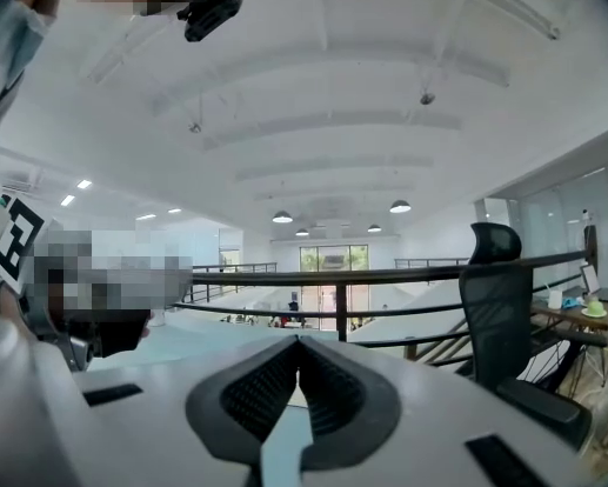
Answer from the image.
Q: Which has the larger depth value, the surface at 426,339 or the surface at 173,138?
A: the surface at 173,138
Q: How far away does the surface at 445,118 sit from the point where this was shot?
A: 2.58 meters
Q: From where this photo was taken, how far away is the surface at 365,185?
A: 5.48 meters
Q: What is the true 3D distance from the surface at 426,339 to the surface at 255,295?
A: 5.68 meters
